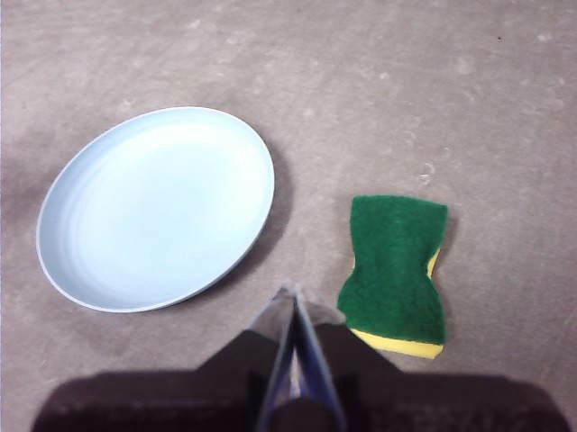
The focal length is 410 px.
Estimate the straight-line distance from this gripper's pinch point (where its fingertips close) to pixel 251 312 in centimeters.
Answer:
17.3

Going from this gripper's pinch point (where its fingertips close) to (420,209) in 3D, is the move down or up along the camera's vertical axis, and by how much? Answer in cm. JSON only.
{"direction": "up", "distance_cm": 3.0}

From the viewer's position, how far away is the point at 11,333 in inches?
12.43

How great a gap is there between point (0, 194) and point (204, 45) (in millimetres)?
267

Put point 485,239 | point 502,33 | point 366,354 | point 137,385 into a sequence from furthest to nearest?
point 502,33
point 485,239
point 366,354
point 137,385

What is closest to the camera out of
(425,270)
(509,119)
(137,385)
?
(137,385)

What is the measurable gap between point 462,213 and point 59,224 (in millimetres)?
327

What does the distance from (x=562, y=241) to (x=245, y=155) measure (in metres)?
0.254

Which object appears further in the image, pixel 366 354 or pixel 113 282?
pixel 113 282

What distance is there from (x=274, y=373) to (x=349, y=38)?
1.418ft

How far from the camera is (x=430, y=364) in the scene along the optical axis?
0.262 meters

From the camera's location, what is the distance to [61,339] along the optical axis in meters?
0.307

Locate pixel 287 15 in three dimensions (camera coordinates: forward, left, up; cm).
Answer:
(48.6, 1.0, 23.8)

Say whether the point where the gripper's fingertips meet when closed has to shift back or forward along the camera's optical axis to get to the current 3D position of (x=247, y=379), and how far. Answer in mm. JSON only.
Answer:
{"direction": "back", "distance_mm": 75}

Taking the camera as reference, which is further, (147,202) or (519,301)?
(147,202)

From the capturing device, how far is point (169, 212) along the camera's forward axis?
34.8 cm

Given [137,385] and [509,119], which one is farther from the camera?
[509,119]

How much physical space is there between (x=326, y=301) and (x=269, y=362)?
215 mm

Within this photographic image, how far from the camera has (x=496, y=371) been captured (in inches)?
9.97

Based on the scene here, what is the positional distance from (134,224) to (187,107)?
0.482 feet

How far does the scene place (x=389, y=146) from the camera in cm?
36.0

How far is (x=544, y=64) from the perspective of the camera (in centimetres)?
38.3

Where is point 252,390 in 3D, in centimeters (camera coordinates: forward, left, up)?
(6.3, 0.7, -2.7)

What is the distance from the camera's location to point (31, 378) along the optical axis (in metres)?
0.294

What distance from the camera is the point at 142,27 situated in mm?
518

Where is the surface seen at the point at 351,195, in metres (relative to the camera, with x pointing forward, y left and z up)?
(0.338, -0.046, 0.016)

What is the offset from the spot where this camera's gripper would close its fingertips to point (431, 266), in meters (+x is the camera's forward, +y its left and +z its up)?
(0.142, -0.092, -0.009)
